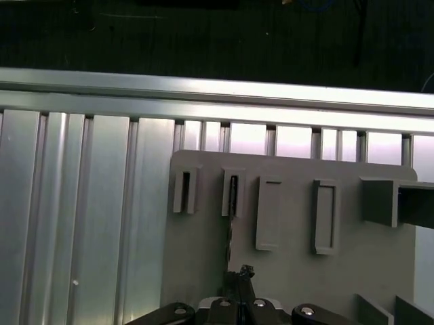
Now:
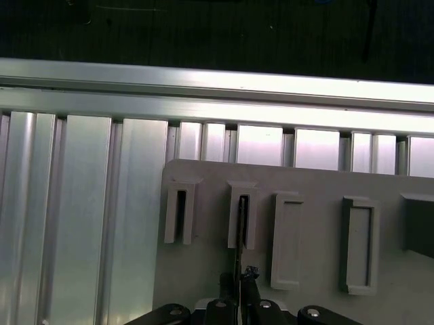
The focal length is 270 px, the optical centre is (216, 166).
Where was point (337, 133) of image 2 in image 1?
[310, 129]
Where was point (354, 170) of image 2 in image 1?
[323, 158]
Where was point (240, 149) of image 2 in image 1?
[232, 142]
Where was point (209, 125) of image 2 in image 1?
[207, 123]
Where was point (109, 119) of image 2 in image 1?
[127, 118]
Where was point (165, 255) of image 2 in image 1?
[172, 226]
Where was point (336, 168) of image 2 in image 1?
[309, 157]
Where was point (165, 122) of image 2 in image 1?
[173, 121]
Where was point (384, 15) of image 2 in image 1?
[374, 23]
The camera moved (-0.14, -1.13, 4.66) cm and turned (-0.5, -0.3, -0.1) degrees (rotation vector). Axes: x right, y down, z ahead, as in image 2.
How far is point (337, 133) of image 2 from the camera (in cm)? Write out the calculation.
Match in image 1: (310, 129)
Lens distortion: small
Corrected for the turn = (310, 129) rotated by (0.5, 0.3, 0.1) degrees = (312, 127)
Shift in x = 312 - 337 = -25 px
Pixels from centre = 312 - 216 = 96 px
Depth = (focal length · move right - pixels from centre · move ahead) / shift = (270 · (-0.14) - 96 · 4.66) / (-25) = (-37.8 - 447.36) / (-25) = -485.16 / (-25) = 19.4 cm
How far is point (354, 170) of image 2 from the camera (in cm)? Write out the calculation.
Match in image 1: (323, 158)
Lens distortion: small
Corrected for the turn = (323, 158) rotated by (0.5, 0.3, 0.1) degrees = (325, 156)
Shift in x = 325 - 354 = -29 px
Pixels from centre = 325 - 216 = 109 px
Depth = (focal length · move right - pixels from centre · move ahead) / shift = (270 · (-0.14) - 109 · 4.66) / (-29) = (-37.8 - 507.94) / (-29) = -545.74 / (-29) = 18.8 cm
